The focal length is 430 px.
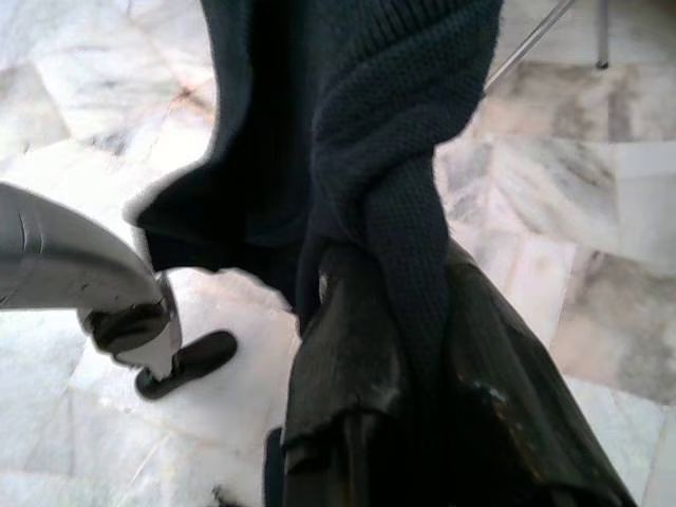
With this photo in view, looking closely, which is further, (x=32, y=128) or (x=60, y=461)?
(x=32, y=128)

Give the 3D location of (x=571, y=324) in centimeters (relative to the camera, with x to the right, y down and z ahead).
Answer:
(47.3, 15.7, 85.8)

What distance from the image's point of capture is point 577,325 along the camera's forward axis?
0.857 m

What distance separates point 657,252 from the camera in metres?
0.935

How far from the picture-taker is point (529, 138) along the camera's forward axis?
3.487ft

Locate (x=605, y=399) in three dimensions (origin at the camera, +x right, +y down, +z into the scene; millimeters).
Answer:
(503, 287, 795)

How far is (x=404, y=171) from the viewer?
0.198 ft

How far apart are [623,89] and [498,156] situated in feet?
1.544

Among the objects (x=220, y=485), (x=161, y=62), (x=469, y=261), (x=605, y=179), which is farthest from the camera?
(x=161, y=62)

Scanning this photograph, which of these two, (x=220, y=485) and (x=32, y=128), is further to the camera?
(x=32, y=128)

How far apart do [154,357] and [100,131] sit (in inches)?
28.23

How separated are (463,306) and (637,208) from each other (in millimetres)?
1150

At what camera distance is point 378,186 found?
0.201 ft

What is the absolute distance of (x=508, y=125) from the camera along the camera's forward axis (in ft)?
3.549

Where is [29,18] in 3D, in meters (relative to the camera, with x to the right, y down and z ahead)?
(-0.883, -0.653, 1.214)

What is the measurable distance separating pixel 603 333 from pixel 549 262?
6.80 inches

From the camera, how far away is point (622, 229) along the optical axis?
95.6 cm

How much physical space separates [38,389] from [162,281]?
485 millimetres

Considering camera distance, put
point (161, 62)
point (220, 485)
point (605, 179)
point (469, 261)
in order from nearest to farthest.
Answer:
point (469, 261)
point (220, 485)
point (605, 179)
point (161, 62)

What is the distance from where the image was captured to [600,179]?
3.334ft

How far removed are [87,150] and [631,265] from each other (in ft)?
4.157

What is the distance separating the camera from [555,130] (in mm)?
1079

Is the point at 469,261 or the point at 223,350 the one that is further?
the point at 223,350
